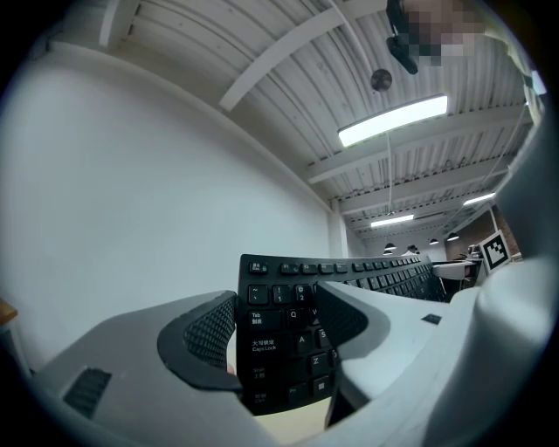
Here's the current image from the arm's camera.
how far away is point column 205, row 196 from the camera in this shot Answer: about 95.3 cm
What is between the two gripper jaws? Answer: Part of a black keyboard is between the jaws.
Between point column 337, row 168 and point column 230, row 200, what's closest to the camera? Answer: point column 230, row 200
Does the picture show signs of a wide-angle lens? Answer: Yes, the view is curved and the corners are dark, as with a fisheye lens.
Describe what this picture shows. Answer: A grey and white gripper with dark textured pads is at a black keyboard in a room with white walls, a ribbed white ceiling and long bright lights.
Which one is farther, camera-wise: the keyboard seen at column 289, row 323 or point column 218, row 209? Answer: point column 218, row 209
